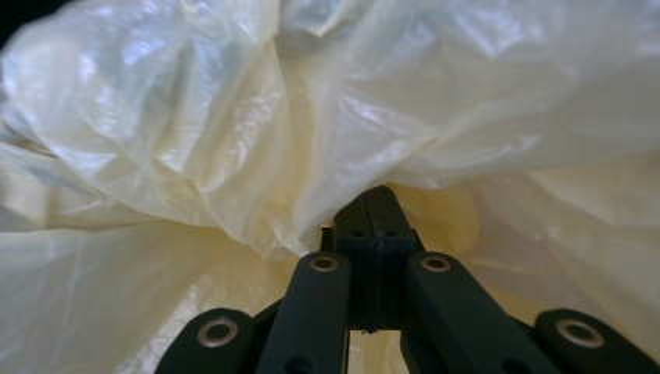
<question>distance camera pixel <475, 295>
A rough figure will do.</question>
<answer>62 millimeters</answer>
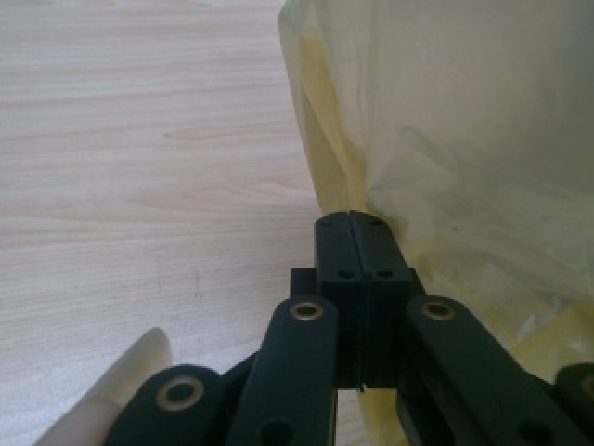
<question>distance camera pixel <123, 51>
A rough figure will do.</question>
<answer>338 millimeters</answer>
